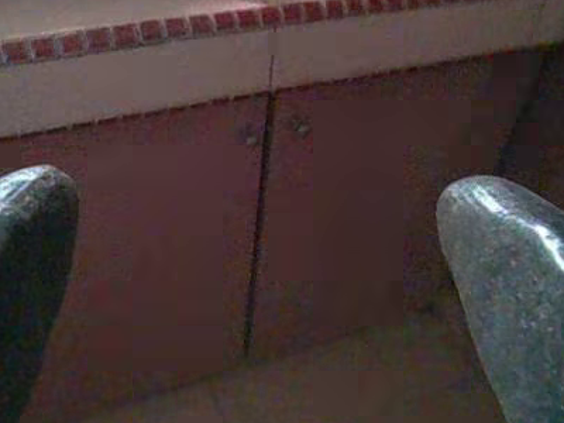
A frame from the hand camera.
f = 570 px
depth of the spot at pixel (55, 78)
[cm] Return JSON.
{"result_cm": 39.9}
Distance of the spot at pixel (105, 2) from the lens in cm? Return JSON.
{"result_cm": 43.1}
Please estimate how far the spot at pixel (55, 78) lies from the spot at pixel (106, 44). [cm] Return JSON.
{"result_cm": 4.5}
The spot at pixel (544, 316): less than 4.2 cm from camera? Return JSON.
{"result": false}
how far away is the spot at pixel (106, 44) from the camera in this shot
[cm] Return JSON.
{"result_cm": 40.1}
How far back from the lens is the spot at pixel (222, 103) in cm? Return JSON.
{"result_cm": 52.9}
